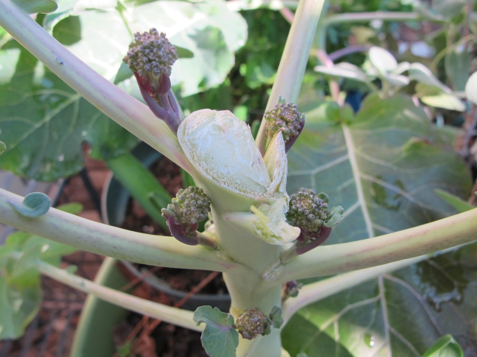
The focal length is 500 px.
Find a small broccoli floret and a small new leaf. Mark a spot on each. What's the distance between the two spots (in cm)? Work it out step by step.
Small broccoli floret: pixel (155, 74), depth ≈ 23.0 cm
Small new leaf: pixel (33, 205), depth ≈ 22.1 cm
Offset in the image plane ≈ 7.9 cm
Depth offset = 23.0 - 22.1 = 0.9 cm
Total distance = sqrt(offset in the image plane^2 + depth offset^2) = sqrt(7.9^2 + 0.9^2) = 8.0 cm
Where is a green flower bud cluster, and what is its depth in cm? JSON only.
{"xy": [187, 214], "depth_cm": 23.8}
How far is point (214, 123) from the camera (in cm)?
23.9
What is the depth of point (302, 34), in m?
0.309
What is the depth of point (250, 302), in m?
0.310
